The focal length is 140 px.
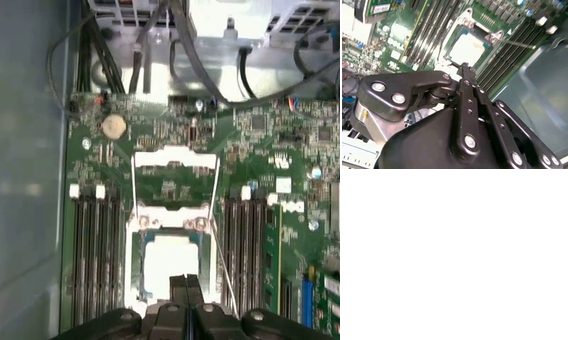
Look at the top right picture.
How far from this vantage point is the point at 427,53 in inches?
8.74

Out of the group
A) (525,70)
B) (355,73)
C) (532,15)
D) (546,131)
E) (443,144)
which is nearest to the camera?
(443,144)

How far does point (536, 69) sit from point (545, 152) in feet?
0.486

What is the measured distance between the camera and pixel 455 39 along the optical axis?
207 mm

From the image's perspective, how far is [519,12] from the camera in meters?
0.189

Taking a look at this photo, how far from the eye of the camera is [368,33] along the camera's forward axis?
0.666ft

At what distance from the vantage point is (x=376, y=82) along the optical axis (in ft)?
0.234

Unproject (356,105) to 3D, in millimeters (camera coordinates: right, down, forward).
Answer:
(-51, 11, 73)

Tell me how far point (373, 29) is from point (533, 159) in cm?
24.2

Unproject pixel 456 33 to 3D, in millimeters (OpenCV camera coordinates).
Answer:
(3, -74, 205)

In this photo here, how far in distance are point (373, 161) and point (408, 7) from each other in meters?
0.271

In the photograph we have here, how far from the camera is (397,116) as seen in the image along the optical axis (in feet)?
0.222

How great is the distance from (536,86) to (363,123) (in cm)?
19.6

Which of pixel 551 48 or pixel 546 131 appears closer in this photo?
pixel 546 131

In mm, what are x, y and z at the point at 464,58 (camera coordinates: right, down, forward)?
(16, -40, 217)

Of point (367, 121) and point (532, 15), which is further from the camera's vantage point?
point (532, 15)

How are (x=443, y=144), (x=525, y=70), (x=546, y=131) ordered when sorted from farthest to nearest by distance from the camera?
(x=525, y=70) → (x=546, y=131) → (x=443, y=144)

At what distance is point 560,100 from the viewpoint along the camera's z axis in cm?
15.0

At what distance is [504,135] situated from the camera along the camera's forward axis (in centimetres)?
7.7

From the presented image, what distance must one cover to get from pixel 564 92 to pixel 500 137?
0.123 metres

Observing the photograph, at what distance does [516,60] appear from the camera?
22.4 cm

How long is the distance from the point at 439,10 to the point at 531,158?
0.191m

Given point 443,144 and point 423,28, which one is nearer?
point 443,144
